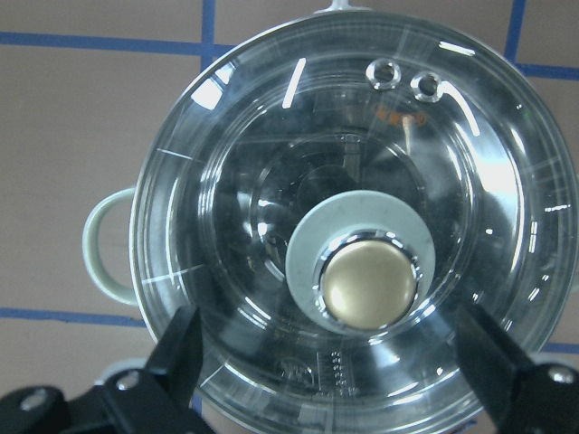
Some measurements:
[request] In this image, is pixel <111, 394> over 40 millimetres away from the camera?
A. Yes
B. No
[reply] A. Yes
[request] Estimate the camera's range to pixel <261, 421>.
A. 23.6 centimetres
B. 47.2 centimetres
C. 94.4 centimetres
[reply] A. 23.6 centimetres
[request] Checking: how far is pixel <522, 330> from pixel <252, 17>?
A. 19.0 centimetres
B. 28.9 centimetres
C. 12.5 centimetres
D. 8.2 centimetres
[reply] B. 28.9 centimetres
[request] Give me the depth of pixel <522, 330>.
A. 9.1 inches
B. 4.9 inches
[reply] A. 9.1 inches
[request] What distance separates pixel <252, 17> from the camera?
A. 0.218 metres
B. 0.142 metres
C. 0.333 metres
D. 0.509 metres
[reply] C. 0.333 metres
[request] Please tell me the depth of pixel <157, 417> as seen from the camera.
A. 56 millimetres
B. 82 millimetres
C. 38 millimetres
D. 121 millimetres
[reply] B. 82 millimetres
